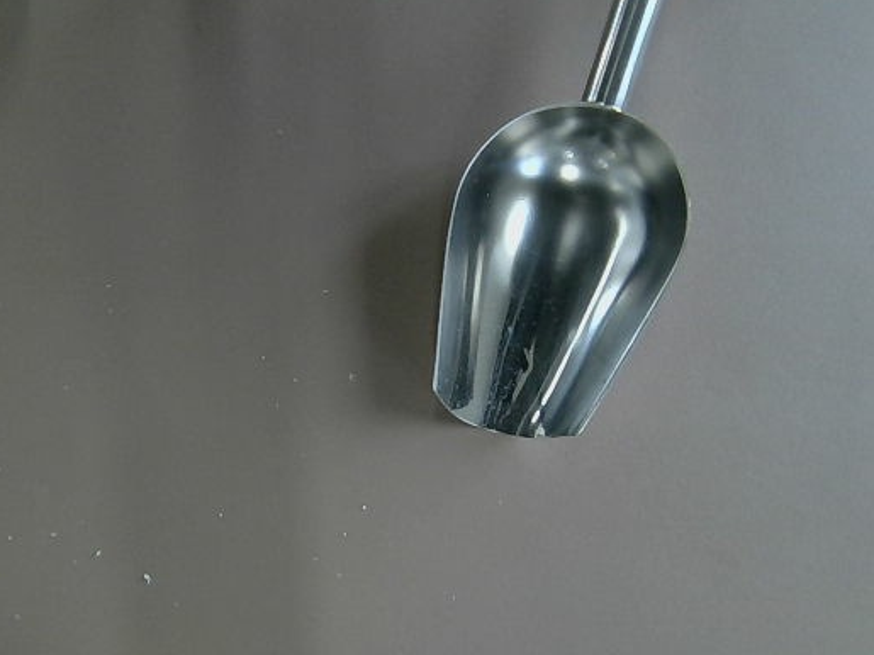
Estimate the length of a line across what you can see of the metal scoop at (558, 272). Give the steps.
True size ≈ 17.0 cm
Edge pixels: (529, 435), (601, 43)
Apparent size = √((601 - 529)² + (435 - 43)²) = 399 px
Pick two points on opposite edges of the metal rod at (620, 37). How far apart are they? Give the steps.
True size ≈ 1.7 cm
Edge pixels: (605, 32), (645, 45)
Apparent size = √((645 - 605)² + (45 - 32)²) = 42 px
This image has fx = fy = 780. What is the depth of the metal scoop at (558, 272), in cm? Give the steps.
Distance = focal length · true size / apparent size = 780 · 17.0 / 399 = 33.2 cm
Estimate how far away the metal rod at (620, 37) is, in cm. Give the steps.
Distance = focal length · true size / apparent size = 780 · 1.7 / 42 = 31.6 cm
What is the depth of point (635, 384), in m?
0.371
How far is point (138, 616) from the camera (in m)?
0.391
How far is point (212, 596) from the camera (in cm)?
38.8
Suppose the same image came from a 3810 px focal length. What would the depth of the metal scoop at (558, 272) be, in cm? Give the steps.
Distance = focal length · true size / apparent size = 3810 · 17.0 / 399 = 162.3 cm
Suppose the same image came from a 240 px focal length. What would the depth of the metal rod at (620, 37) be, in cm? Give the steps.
Distance = focal length · true size / apparent size = 240 · 1.7 / 42 = 9.7 cm
